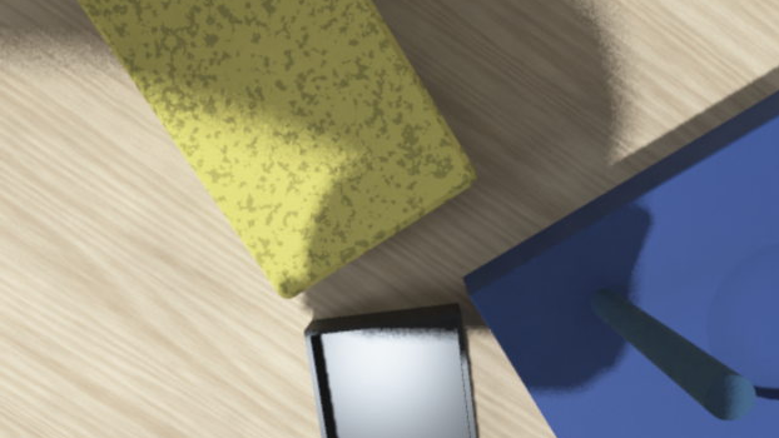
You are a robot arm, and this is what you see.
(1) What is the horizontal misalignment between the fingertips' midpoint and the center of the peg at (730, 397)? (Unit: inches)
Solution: 2.6
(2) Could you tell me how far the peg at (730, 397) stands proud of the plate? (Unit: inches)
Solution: 2.6
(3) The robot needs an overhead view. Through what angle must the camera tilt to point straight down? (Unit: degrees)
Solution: 7
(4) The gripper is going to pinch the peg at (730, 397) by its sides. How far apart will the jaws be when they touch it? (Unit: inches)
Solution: 0.3
